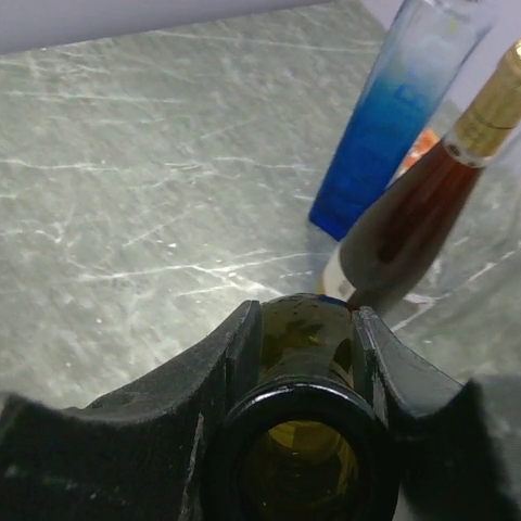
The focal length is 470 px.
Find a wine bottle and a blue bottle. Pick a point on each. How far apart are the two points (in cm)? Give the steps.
Wine bottle: pixel (385, 252), depth ~ 35.5 cm
Blue bottle: pixel (440, 27), depth ~ 32.5 cm
Difference in the image plane ~ 15.9 cm
Depth difference = 35.5 - 32.5 = 3.0 cm
Total distance = sqrt(difference in the image plane**2 + depth difference**2) = sqrt(15.9**2 + 3.0**2) = 16.2 cm
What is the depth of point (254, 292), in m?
0.481
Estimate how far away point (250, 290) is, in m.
0.482
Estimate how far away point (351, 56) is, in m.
0.721
